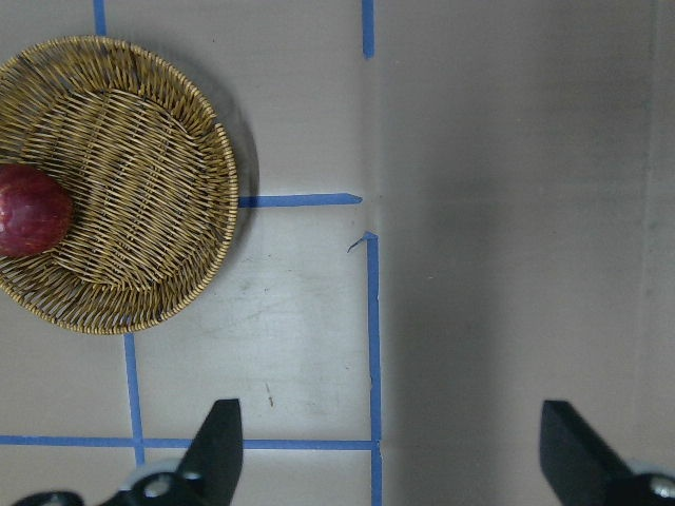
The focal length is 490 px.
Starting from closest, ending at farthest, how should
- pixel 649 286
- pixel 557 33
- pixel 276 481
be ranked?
pixel 557 33 → pixel 649 286 → pixel 276 481

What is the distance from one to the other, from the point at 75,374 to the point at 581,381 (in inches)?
18.78

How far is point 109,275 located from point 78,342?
7.9 cm

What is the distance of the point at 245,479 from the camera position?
0.481 m

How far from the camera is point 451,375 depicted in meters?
0.453

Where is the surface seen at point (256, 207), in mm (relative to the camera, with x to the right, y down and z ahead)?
(-80, -41, 441)

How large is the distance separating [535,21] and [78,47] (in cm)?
37.3

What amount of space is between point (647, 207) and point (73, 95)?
0.503 metres

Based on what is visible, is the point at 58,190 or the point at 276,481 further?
the point at 276,481

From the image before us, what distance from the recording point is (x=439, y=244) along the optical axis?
436 mm

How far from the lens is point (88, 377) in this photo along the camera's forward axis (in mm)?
476

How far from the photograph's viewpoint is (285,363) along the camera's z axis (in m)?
0.461

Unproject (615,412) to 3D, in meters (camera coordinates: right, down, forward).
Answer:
(0.246, 0.147, 0.450)

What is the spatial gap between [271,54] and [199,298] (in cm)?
22.7

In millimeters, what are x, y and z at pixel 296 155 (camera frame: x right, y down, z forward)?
(-44, -85, 432)

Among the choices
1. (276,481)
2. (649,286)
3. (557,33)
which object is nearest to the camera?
(557,33)

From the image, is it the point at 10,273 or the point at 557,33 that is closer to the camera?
the point at 557,33

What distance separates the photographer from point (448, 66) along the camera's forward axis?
0.411 meters

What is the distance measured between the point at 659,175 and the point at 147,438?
1.724 ft

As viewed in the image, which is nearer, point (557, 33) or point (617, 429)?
point (557, 33)

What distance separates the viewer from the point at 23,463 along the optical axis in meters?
0.495

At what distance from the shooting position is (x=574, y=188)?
16.53 inches

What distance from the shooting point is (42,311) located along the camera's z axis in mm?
430
